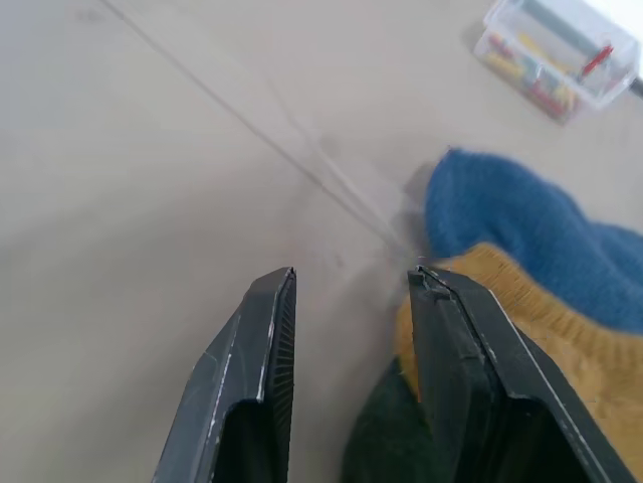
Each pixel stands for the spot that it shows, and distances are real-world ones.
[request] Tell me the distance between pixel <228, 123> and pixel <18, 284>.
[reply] 9.4 centimetres
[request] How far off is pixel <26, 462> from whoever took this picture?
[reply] 8.0 centimetres
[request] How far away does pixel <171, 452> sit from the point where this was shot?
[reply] 5.4 centimetres
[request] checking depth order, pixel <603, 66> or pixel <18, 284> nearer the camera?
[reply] pixel <18, 284>
